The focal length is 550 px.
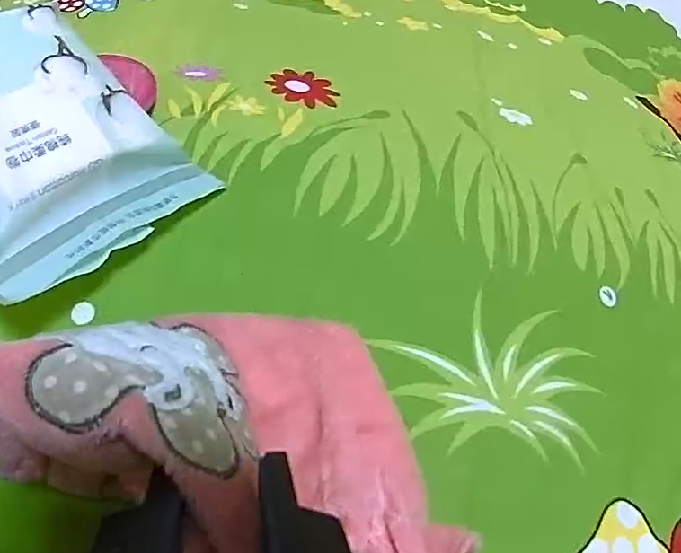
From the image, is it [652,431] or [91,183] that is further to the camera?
[652,431]

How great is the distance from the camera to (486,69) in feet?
1.097

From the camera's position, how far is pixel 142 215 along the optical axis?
0.201 m

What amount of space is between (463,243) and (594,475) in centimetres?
11.3

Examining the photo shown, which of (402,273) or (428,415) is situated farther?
(402,273)

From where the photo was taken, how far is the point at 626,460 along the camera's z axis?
19.7cm

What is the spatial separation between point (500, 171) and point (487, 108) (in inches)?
2.13

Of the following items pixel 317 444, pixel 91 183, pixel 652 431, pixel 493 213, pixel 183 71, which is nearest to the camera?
pixel 317 444

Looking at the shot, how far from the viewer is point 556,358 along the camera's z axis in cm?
21.7

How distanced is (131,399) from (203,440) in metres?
0.018

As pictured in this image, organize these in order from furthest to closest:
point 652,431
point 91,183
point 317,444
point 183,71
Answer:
1. point 183,71
2. point 652,431
3. point 91,183
4. point 317,444

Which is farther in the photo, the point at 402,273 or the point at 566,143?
the point at 566,143

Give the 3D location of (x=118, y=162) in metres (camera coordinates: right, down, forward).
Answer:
(-0.082, -0.045, 0.194)

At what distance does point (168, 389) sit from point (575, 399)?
165 millimetres

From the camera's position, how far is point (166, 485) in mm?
98

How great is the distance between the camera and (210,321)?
0.595ft

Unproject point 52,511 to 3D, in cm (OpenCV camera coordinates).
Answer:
(-9.2, 7.7, 15.1)

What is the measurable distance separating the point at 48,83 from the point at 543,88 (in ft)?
0.965

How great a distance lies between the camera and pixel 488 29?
37.2 centimetres

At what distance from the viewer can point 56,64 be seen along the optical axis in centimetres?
18.7

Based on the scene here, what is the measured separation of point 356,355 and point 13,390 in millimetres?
110

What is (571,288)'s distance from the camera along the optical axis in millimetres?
239

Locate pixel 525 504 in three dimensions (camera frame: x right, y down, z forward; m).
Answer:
(0.070, 0.079, 0.181)
